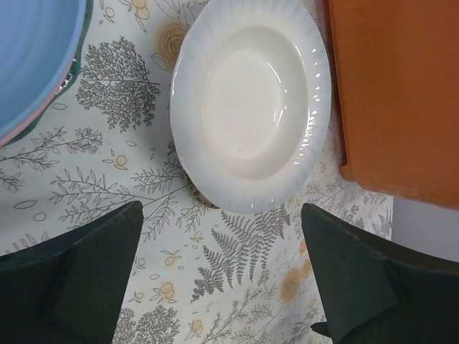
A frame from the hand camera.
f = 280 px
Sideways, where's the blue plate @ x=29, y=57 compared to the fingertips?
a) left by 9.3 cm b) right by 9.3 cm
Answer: a) left by 9.3 cm
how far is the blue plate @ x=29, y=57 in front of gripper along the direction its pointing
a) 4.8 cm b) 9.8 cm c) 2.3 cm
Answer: a) 4.8 cm
